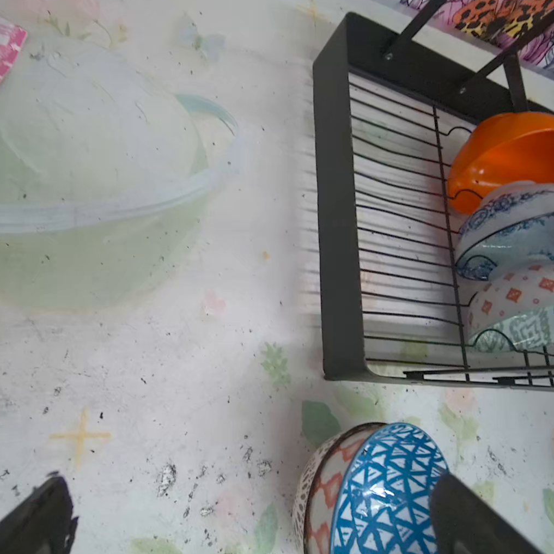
Compute the x-y correction (gripper frame, no approach) needed to point the gripper at the dish rack located at column 332, row 201.
Answer: I'd say 6.6 centimetres to the right and 1.7 centimetres up.
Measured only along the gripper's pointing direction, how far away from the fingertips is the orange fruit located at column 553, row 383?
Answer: This image doesn't seem to have an orange fruit in it.
